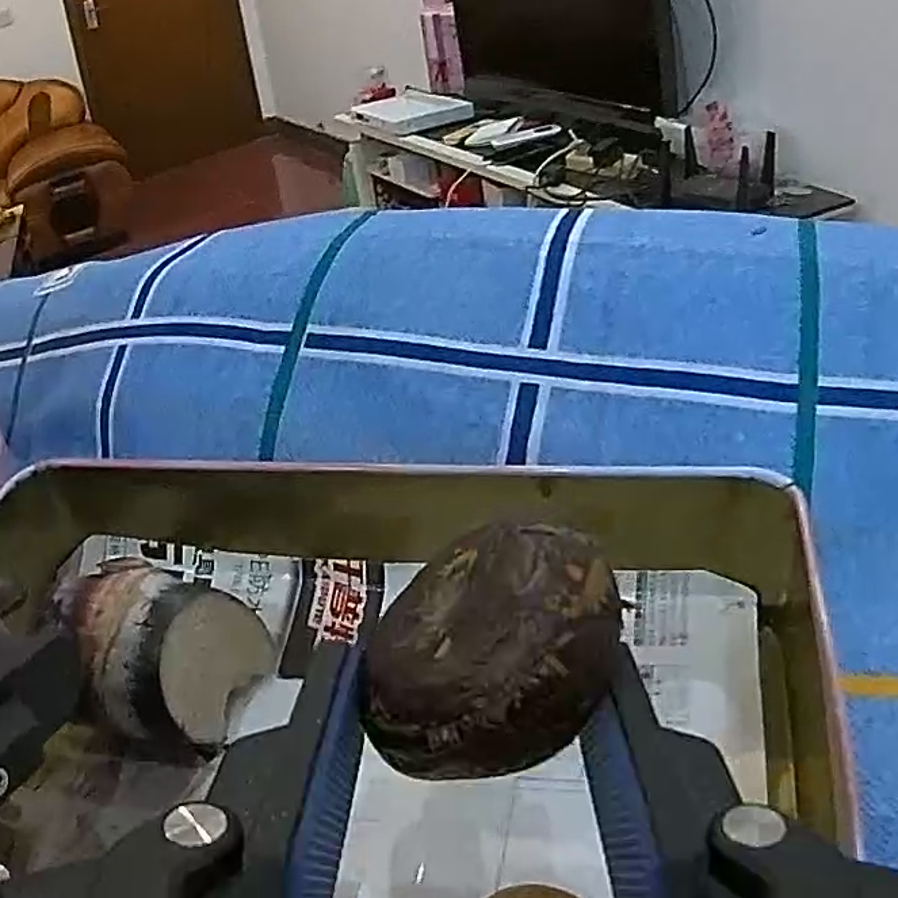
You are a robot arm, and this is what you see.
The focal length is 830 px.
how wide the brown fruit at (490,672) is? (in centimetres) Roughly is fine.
About 3 centimetres
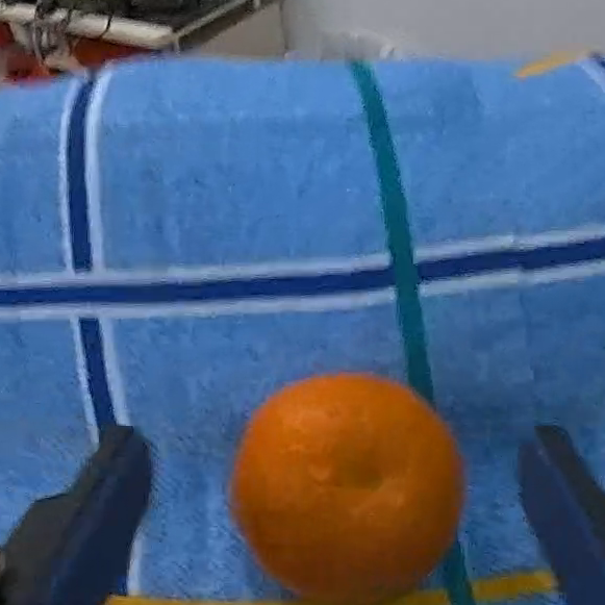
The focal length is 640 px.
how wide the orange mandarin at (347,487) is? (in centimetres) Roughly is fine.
About 5 centimetres
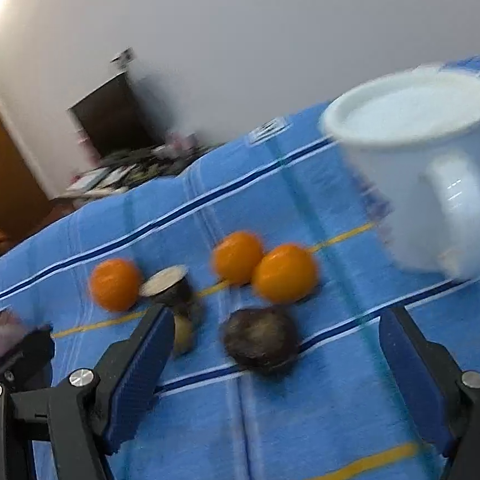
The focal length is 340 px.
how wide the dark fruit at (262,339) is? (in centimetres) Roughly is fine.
About 4 centimetres
